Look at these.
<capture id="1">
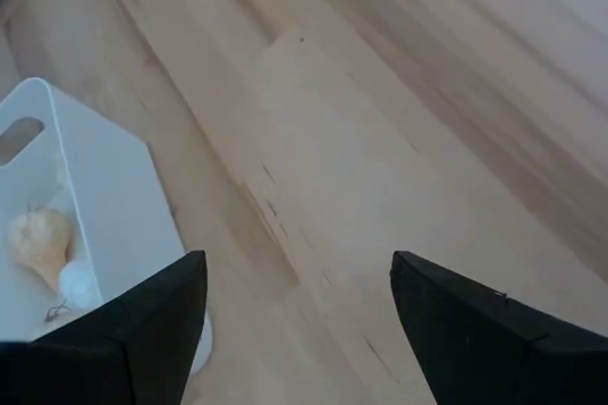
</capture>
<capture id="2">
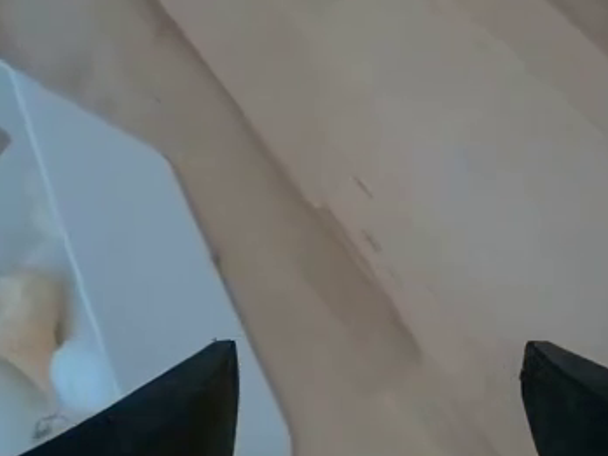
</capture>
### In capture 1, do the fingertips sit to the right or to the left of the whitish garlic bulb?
right

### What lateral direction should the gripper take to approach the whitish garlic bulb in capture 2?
left

